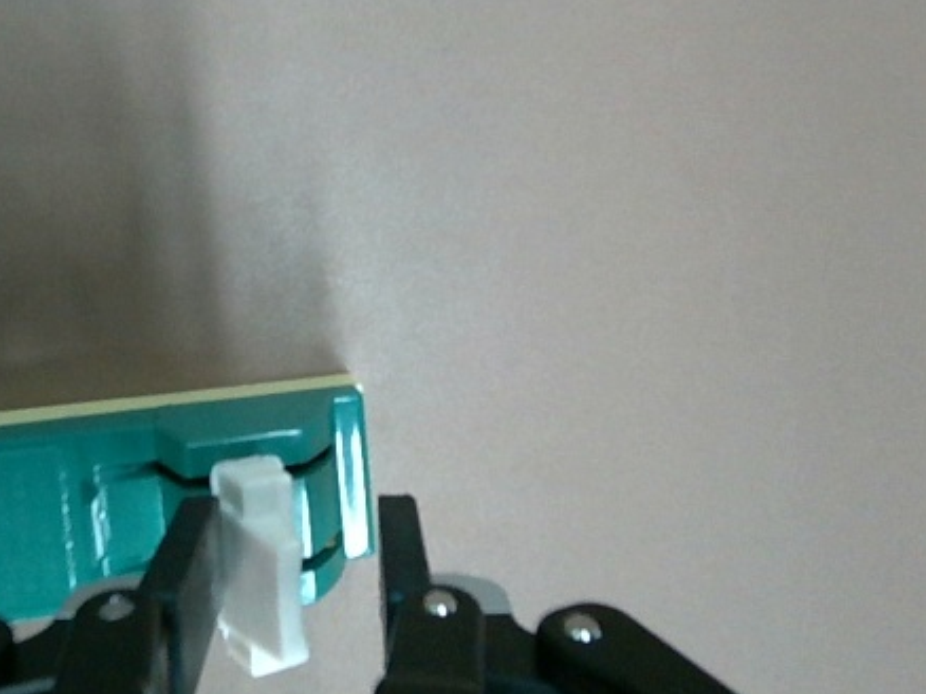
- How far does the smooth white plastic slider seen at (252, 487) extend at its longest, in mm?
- It's about 42mm long.
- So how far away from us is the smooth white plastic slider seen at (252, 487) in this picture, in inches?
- 6.3in or so.
